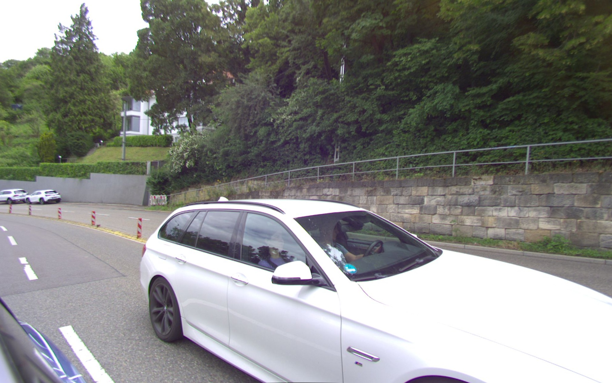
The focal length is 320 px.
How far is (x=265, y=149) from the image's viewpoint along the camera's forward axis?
1898 centimetres

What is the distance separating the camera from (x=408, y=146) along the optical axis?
12.9 metres

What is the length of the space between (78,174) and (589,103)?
4513 cm

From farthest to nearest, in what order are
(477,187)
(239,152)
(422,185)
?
(239,152), (422,185), (477,187)

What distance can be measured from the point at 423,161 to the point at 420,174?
534 mm

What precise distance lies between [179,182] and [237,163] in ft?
27.6

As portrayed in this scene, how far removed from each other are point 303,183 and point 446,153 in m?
7.50

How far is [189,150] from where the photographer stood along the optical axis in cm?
2518

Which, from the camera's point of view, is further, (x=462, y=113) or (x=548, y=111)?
(x=462, y=113)

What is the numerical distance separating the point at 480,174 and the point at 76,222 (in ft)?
66.2

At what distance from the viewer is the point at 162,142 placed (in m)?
42.4

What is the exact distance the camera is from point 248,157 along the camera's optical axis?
20595mm

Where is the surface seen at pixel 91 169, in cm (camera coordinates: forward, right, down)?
(3690, -2436, -237)

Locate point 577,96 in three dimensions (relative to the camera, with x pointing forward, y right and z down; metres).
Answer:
(9.63, 8.37, -2.77)

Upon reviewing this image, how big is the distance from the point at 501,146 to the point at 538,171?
2.54m

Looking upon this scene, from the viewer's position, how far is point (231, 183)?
66.2ft

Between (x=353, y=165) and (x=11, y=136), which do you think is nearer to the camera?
(x=353, y=165)

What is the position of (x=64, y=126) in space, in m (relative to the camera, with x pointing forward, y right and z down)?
(48.71, -36.20, -9.47)

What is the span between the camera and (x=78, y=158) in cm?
4834

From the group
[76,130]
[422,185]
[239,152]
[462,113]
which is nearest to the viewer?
[422,185]

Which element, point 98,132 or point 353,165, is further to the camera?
point 98,132

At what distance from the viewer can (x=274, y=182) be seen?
1882 cm

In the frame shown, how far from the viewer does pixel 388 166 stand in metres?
13.4
